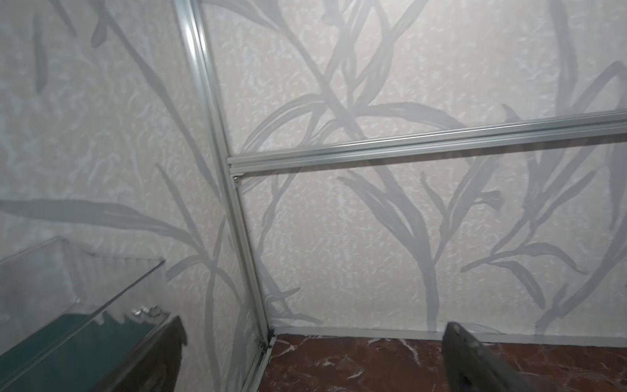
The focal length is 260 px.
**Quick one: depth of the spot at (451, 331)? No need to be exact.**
0.09 m

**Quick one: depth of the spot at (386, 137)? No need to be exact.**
0.48 m

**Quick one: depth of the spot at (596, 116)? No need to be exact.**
0.40 m

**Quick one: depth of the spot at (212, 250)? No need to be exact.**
0.51 m

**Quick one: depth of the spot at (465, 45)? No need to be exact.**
0.42 m

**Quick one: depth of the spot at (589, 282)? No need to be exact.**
0.51 m

